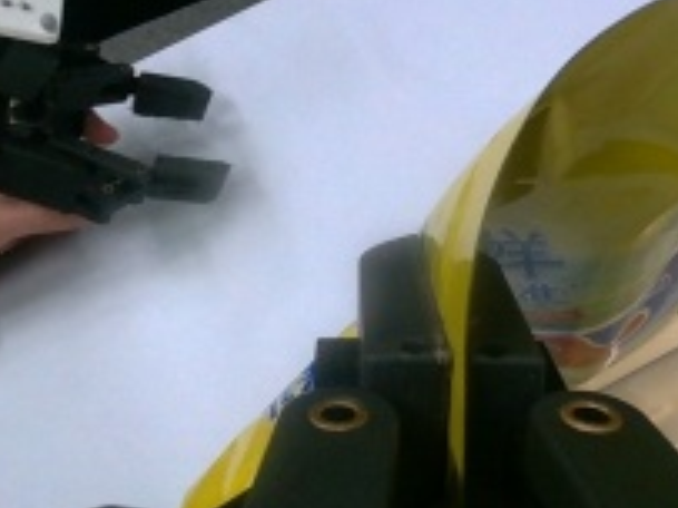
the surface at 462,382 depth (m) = 0.079
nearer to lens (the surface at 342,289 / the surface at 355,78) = surface at 342,289
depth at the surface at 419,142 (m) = 0.395
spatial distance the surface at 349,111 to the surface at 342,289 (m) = 0.119
